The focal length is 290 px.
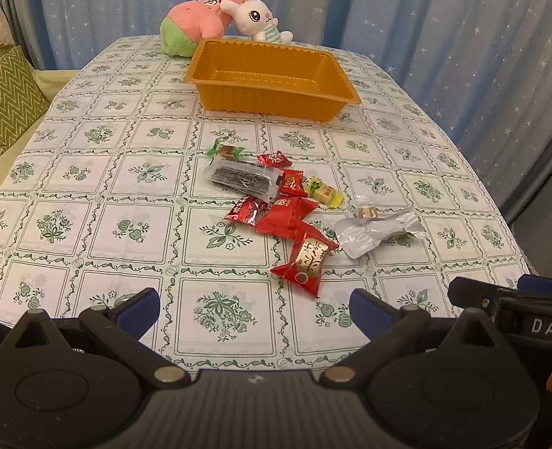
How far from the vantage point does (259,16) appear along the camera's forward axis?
0.546m

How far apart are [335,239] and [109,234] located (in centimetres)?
24.8

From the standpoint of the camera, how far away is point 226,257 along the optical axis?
285 millimetres

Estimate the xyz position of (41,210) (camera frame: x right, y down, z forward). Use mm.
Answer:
(-282, -16, 268)

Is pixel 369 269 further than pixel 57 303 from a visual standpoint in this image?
Yes

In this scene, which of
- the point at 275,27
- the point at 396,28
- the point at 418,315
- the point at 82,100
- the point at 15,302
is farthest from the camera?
the point at 396,28

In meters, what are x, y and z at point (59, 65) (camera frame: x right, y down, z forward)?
(-1.024, -0.769, 0.946)

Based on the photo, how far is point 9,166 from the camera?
0.703m

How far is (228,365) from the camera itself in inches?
8.65

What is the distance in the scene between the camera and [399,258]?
31.9cm

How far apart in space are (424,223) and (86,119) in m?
0.541

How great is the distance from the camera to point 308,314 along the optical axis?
0.261 meters

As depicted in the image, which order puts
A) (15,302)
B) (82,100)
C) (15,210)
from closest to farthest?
(15,302) < (15,210) < (82,100)

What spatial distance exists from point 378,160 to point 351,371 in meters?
0.419

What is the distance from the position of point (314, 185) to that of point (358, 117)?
0.797ft

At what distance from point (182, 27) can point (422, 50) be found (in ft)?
2.612

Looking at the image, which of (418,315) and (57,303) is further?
(57,303)

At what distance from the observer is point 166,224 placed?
0.966 ft

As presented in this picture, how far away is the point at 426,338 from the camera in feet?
0.275

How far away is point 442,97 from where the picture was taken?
0.881 metres

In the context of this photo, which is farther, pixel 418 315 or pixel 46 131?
pixel 46 131

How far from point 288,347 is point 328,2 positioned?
0.894 metres

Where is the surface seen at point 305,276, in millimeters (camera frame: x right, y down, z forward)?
(27, 48, 264)
